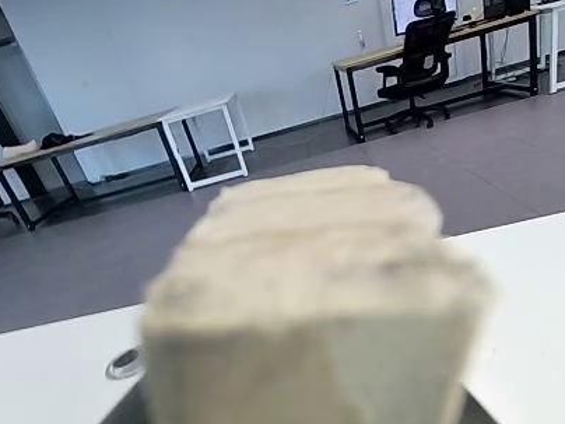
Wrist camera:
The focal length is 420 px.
Question: How far back from the lens is the surface at [253, 396]? Round it.
Answer: 5 centimeters

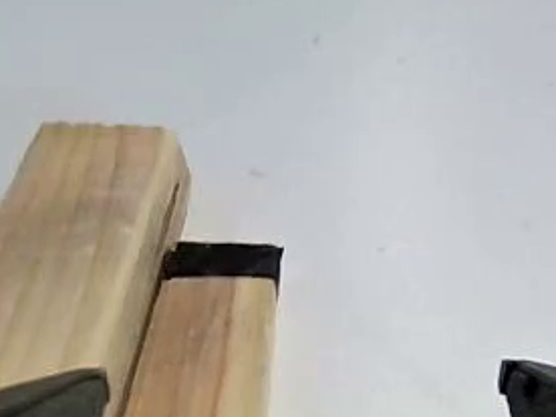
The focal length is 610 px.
Question: How far back from the lens is the surface at [480, 287]? Round it.
Answer: 15 centimeters

